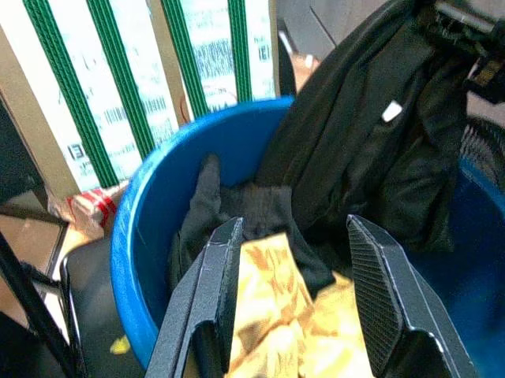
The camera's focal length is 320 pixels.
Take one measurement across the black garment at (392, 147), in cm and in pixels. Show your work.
Real size ≈ 17.0 cm
Edges: (301, 230), (461, 85)
Apparent size = √((461 - 301)² + (230 - 85)²) = 216 px
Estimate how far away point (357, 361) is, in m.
0.273
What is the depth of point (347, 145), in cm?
28.2
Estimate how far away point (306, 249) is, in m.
0.282
